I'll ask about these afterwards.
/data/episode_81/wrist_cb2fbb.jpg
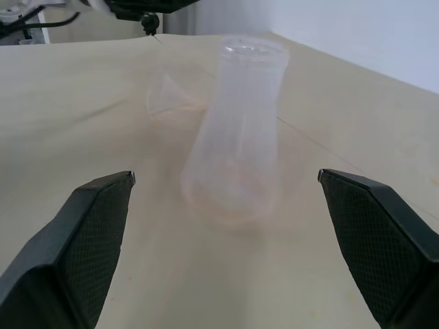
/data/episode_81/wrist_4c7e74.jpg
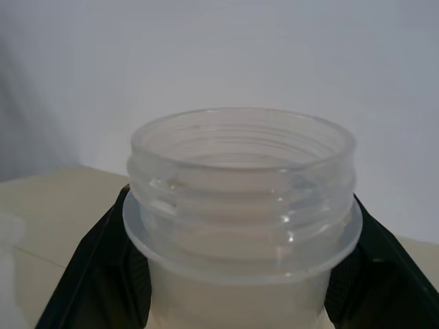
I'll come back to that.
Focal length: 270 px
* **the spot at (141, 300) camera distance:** 2.6 in
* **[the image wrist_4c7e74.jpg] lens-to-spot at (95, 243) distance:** 2.4 in
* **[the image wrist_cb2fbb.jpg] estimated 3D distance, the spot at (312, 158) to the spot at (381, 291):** 9.4 in
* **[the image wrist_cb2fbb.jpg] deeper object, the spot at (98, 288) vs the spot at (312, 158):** The spot at (312, 158)
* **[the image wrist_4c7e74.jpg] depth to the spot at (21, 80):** 31.4 in
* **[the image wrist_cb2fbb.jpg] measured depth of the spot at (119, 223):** 3.3 in
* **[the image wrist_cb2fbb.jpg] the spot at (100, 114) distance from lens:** 13.0 in
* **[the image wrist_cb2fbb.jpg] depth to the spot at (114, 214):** 3.2 in
